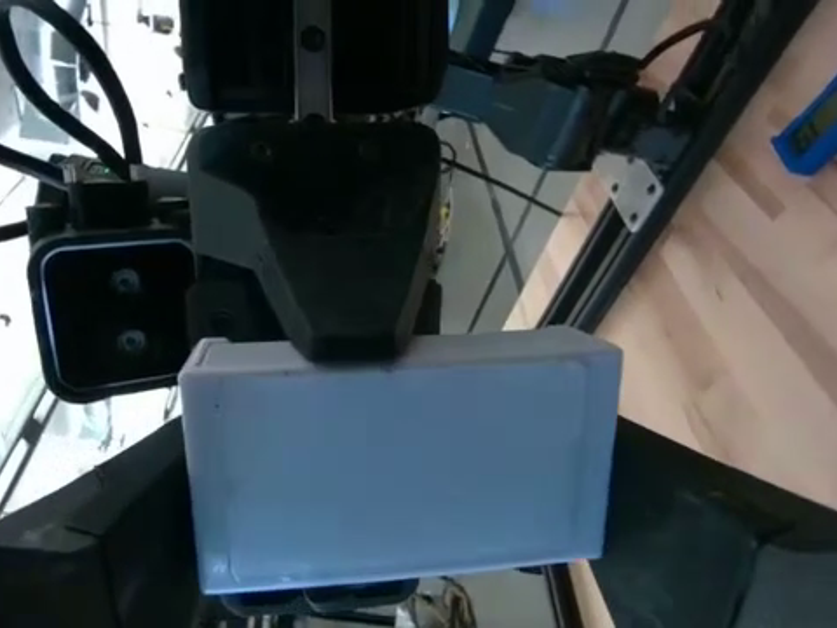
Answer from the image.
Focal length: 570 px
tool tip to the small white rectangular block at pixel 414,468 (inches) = 1.2
